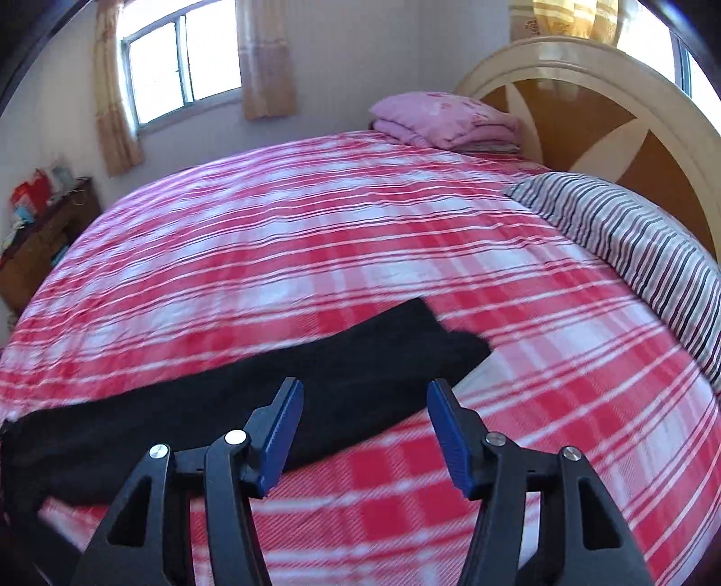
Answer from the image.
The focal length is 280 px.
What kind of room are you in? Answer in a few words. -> A bedroom
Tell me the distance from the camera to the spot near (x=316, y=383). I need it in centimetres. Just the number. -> 23.4
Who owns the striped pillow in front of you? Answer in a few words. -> Can't tell from the photo
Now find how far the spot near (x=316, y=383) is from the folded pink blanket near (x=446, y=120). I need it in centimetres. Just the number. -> 87.0
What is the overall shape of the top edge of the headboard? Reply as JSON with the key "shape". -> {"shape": "curved arch"}
